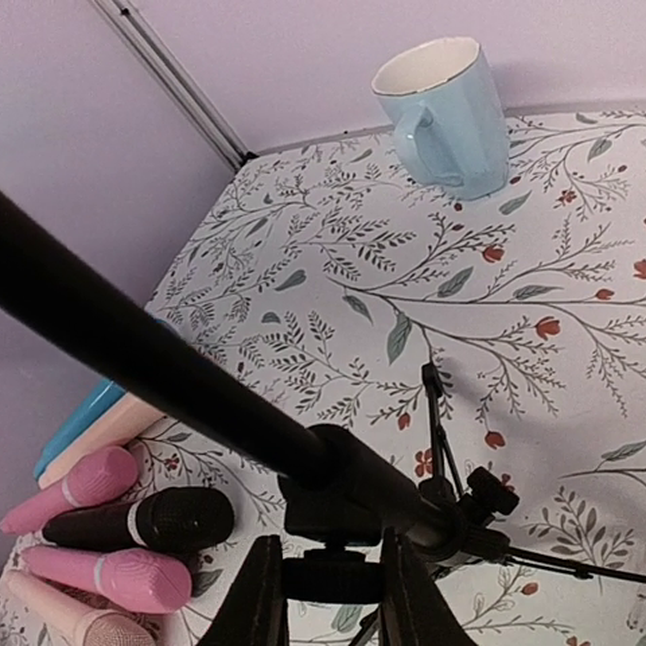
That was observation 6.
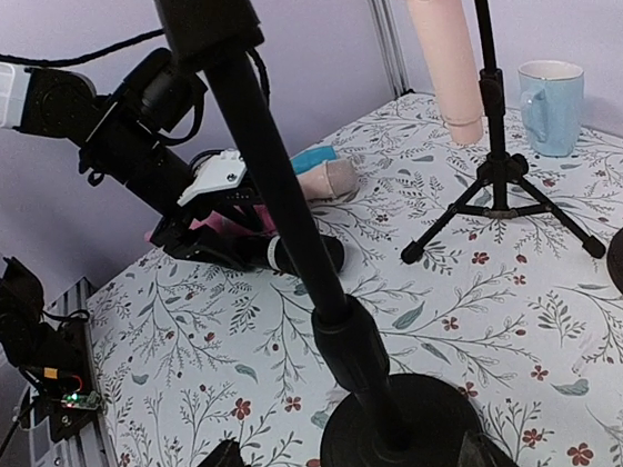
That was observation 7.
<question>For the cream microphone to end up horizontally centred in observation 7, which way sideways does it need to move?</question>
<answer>Left</answer>
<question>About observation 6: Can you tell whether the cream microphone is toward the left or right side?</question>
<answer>Left</answer>
